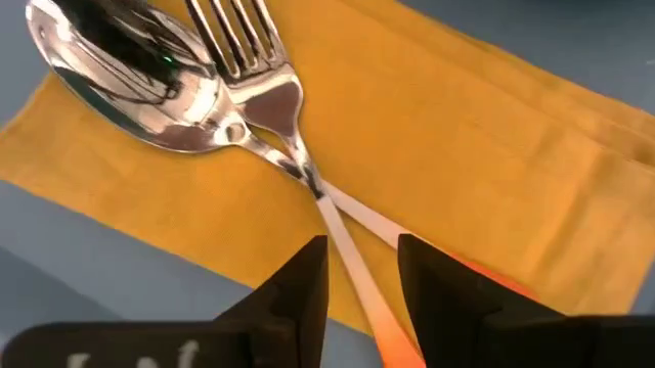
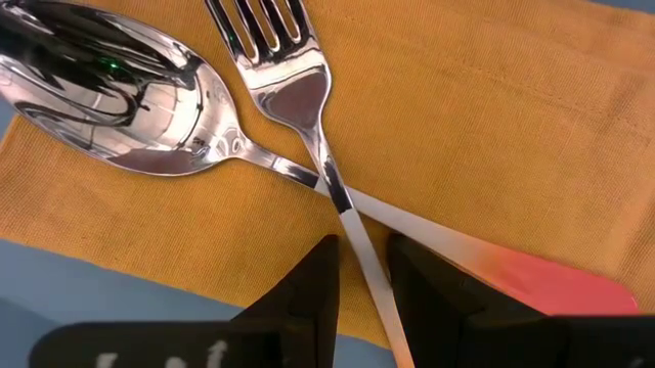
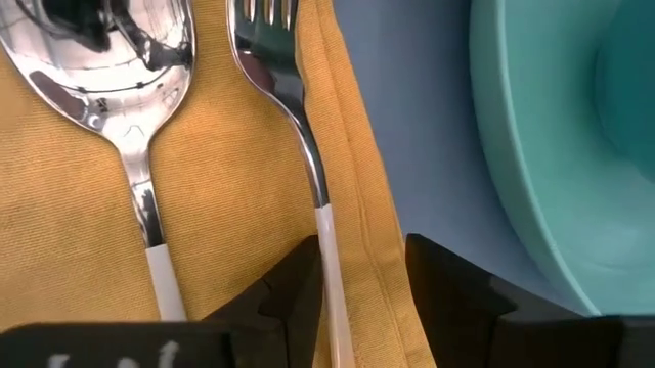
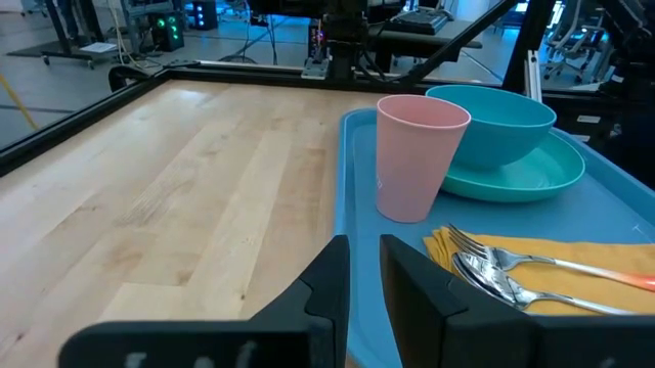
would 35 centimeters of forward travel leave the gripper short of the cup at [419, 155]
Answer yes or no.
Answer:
no
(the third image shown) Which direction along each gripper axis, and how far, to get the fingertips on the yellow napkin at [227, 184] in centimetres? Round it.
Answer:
left by 4 centimeters, up by 2 centimeters, back by 0 centimeters
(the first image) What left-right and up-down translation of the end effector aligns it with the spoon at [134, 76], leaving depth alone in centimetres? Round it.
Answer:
left by 8 centimeters, up by 5 centimeters
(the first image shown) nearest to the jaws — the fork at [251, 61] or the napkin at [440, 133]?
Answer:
the napkin
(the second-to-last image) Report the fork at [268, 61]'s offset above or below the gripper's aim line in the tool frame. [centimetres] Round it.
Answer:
up by 6 centimeters
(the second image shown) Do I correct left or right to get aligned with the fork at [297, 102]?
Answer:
left
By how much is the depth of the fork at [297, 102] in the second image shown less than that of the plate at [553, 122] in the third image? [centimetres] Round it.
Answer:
3 centimeters
